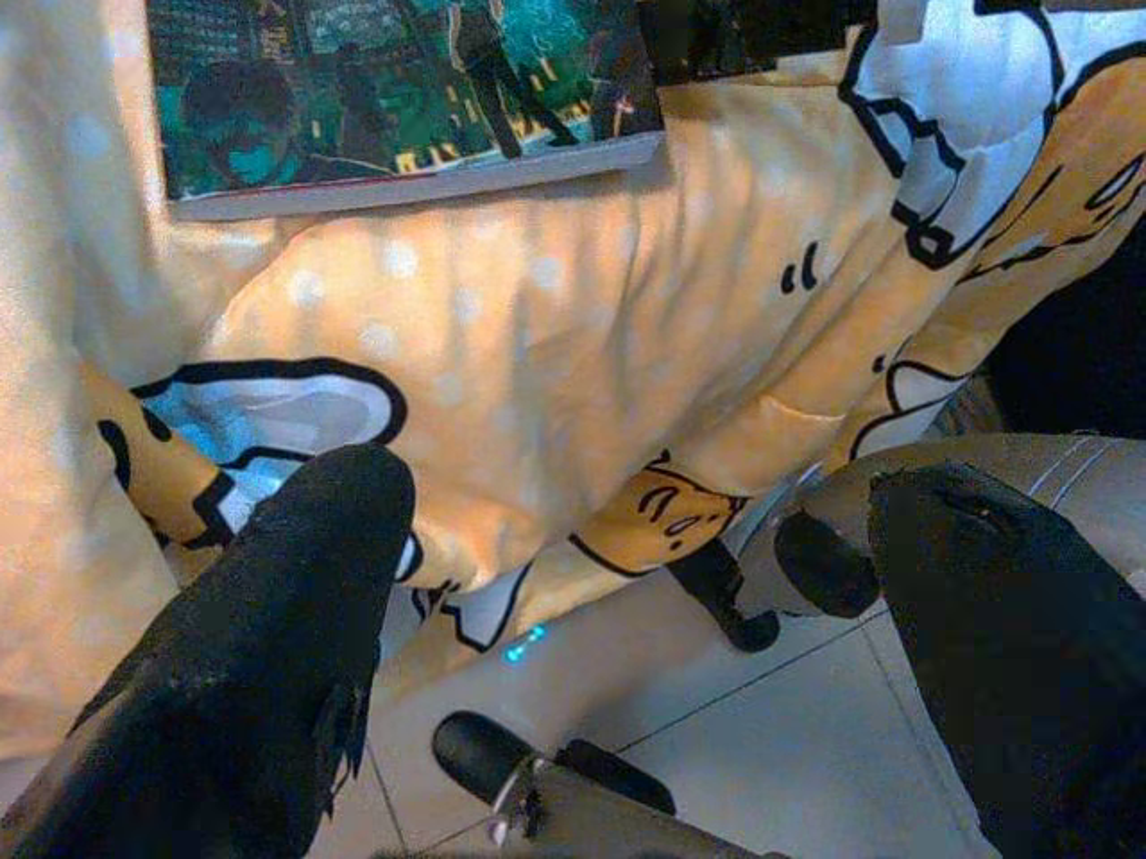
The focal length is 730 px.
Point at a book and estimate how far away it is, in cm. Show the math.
Location: (305, 106)
Opposite edges: (158, 110), (658, 110)
Apparent size = 658 − 158 = 500 px
True size ≈ 14.0 cm
Distance from the camera = focal length × true size / apparent size = 730 × 14.0 / 500 = 20.4 cm
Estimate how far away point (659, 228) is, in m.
0.24
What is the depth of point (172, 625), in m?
0.06
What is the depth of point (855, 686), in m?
0.81
